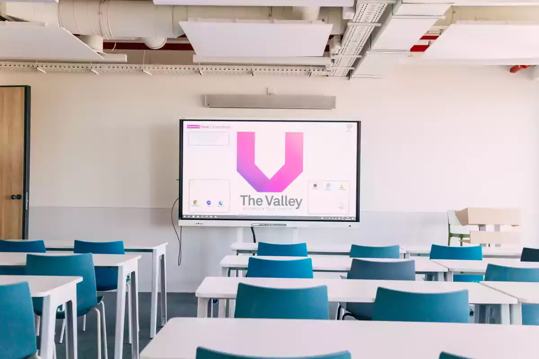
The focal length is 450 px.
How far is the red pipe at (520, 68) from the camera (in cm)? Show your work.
Opposite edges: (509, 71), (530, 65)
True size ≈ 27.4 cm
Size in the image = sqrt((530 - 509)^2 + (71 - 65)^2) = 22 px
Depth = focal length * true size / size in the image = 450 * 27.4 / 22 = 560.5 cm
